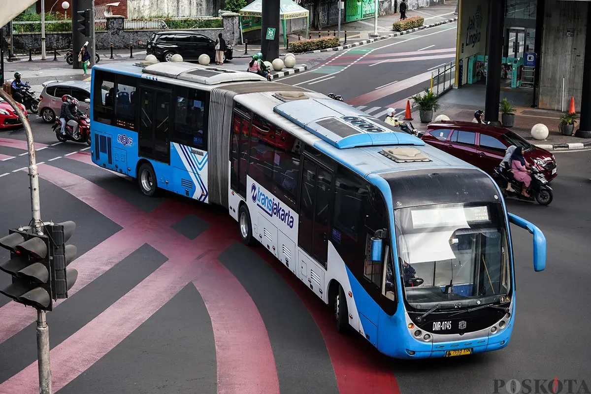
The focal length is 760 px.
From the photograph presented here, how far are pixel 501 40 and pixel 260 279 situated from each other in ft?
57.1

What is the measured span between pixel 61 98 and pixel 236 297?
17126mm

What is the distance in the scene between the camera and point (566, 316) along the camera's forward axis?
12320 mm

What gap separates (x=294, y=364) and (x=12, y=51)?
3922 centimetres

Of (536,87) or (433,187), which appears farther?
(536,87)

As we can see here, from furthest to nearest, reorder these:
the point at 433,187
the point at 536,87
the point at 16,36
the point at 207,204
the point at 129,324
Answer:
the point at 16,36
the point at 536,87
the point at 207,204
the point at 129,324
the point at 433,187

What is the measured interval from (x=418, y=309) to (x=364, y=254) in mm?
1131

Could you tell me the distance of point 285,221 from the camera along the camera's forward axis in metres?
13.5

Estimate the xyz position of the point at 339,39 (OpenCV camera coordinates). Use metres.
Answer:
(3.05, -10.94, 52.97)

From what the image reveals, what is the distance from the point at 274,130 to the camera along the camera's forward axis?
14.1 metres

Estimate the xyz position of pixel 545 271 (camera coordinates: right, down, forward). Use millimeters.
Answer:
(4714, 1395, 14391)

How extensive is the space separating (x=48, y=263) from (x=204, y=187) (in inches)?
376

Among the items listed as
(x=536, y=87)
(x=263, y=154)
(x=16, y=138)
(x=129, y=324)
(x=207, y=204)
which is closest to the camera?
(x=129, y=324)

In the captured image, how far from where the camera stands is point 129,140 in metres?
19.3

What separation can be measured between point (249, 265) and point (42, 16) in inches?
1329

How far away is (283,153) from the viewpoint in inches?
535

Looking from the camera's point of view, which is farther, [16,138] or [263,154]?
[16,138]

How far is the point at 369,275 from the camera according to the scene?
34.2 ft

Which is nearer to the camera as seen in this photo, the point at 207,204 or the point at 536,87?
the point at 207,204

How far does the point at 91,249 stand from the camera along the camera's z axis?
15.5m

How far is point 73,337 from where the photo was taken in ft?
38.1

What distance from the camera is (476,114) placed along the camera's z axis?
2339 centimetres

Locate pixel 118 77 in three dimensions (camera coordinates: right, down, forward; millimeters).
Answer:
(-4474, -3039, 19375)
